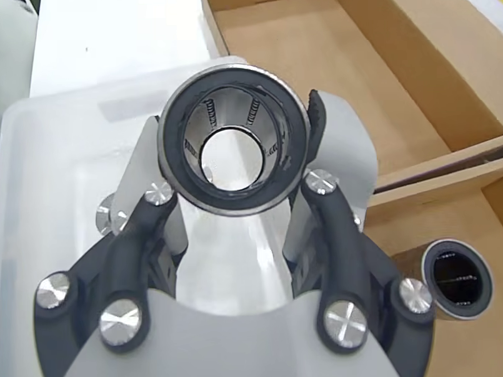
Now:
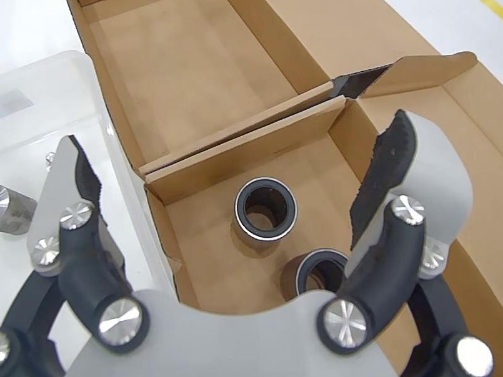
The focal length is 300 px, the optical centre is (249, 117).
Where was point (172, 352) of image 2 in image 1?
on the gripper
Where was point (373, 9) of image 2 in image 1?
out of view
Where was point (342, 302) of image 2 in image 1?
on the gripper
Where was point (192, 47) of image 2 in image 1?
[322, 71]
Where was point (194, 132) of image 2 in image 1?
hidden
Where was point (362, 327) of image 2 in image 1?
on the gripper
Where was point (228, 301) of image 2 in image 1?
hidden
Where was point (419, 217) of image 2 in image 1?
out of view
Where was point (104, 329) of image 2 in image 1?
on the gripper
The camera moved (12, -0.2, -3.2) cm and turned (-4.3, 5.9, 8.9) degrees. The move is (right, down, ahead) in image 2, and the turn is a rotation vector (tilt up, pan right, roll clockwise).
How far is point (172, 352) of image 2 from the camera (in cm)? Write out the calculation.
Same point in image 1: it moves with the camera, so can't triangulate
Depth by eye ≈ 5.3 cm
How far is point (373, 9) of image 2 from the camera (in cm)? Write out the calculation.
Same point in image 1: out of view, so can't triangulate
Depth by eye ≈ 47.8 cm
